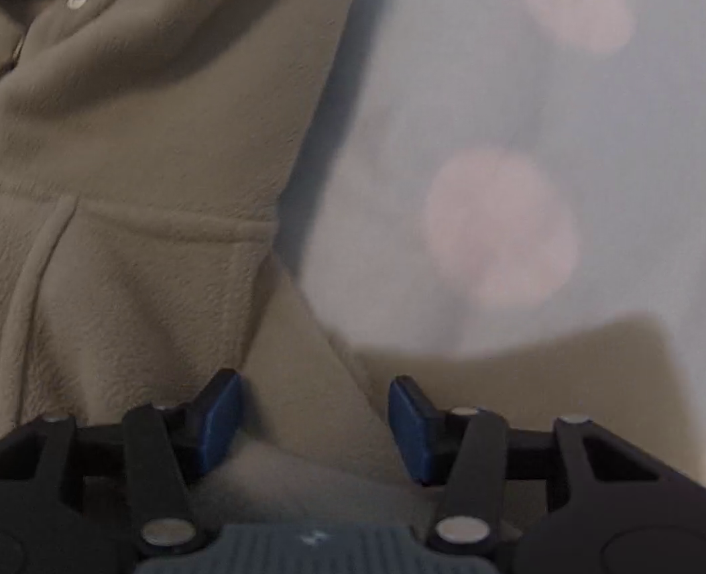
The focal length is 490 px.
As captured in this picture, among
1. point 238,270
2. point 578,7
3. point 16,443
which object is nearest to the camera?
point 16,443

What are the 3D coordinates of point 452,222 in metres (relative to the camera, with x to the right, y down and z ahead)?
(0.033, -0.021, 0.163)

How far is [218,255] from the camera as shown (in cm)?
13.1

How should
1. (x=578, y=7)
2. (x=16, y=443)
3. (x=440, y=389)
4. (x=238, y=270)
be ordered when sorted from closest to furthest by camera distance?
1. (x=16, y=443)
2. (x=238, y=270)
3. (x=440, y=389)
4. (x=578, y=7)

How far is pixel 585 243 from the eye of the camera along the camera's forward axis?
16.0 centimetres

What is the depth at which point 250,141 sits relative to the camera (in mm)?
137

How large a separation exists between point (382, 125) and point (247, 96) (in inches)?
2.10

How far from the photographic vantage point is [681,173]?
0.163 meters

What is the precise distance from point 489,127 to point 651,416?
11.6 centimetres

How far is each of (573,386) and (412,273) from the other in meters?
0.065

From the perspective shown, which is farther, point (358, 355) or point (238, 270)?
point (358, 355)

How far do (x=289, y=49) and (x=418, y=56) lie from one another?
0.060 m

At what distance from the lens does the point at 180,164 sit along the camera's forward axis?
0.134 metres

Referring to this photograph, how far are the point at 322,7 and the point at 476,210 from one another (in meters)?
0.083

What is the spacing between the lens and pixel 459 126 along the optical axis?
6.72 inches

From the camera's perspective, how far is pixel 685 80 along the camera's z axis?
17.2cm

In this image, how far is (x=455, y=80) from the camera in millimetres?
175

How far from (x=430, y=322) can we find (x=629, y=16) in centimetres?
17.0

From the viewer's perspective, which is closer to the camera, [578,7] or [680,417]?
[680,417]

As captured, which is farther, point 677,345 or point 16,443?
point 677,345

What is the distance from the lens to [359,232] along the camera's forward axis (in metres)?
0.164

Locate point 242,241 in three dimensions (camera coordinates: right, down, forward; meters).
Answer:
(-0.029, -0.012, 0.132)

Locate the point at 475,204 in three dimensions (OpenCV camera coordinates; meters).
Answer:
(0.041, -0.027, 0.164)
